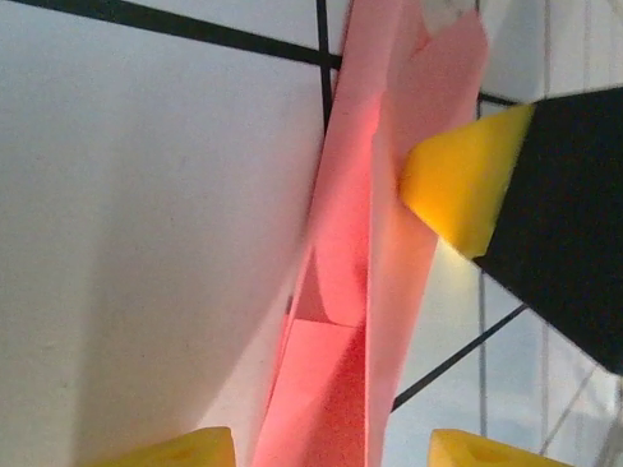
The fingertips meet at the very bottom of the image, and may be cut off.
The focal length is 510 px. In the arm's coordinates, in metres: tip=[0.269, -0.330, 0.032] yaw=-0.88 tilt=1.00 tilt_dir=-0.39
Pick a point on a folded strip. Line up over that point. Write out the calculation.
Folded strip: pixel (350, 343)
Spot straight below the gripper: (240, 425)
Error right in the image ≈ 0.036 m
Error up in the image ≈ 0.013 m
Image right, in the arm's axes = (cos(yaw), sin(yaw)) = (cos(-0.88), sin(-0.88)) = (0.637, -0.771)
Image up, in the arm's axes = (-sin(yaw), cos(yaw)) = (0.771, 0.637)
Move = error right * image right + error up * image up = 0.036 * (0.637, -0.771) + 0.013 * (0.771, 0.637) = (0.033, -0.019) m
New position = tip + move = (0.269, -0.330) + (0.033, -0.019) = (0.302, -0.349) m
Distance to move = sqrt(0.033^2 + (-0.019)^2) = 0.038 m
Lined up already (within 0.02 m)? 0.038 >= 0.02, so no
